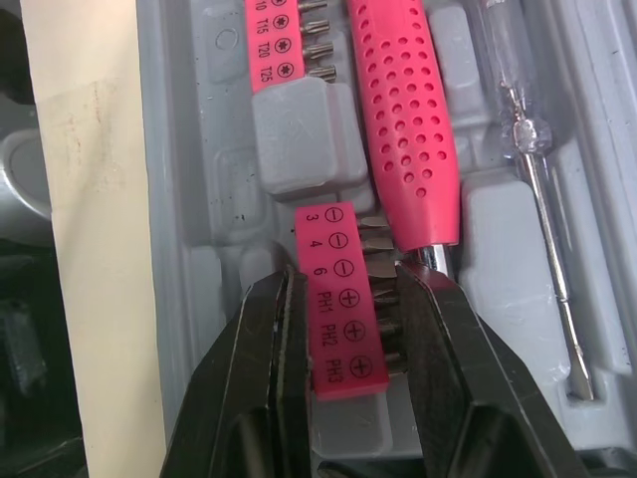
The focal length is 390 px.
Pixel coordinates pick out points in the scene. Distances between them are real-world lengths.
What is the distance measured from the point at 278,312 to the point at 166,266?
4.4cm

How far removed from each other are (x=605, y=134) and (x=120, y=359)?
0.144 metres

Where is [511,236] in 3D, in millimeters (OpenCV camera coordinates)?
(46, 0, 91)

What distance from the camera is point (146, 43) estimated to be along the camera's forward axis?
12.3 cm

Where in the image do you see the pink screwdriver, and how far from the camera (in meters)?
(409,129), 0.098 meters

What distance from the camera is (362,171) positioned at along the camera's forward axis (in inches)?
3.99

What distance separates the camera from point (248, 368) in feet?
0.205

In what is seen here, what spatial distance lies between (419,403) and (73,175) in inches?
5.12

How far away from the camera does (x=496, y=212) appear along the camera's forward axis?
0.306 ft

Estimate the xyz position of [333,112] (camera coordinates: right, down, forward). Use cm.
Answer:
(0.4, -3.2, 10.1)

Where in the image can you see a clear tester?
(517,100)

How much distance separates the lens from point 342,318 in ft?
0.299

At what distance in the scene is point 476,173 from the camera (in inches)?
3.97

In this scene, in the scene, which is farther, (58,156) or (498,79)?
(58,156)

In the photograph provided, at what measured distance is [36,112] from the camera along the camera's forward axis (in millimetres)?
140

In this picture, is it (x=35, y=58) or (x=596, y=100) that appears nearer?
(x=596, y=100)

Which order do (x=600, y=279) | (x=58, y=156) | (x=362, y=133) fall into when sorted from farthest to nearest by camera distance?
(x=58, y=156) → (x=362, y=133) → (x=600, y=279)

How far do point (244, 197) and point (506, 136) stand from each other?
72 millimetres

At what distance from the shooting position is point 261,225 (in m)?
0.111

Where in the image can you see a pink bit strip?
(339, 240)
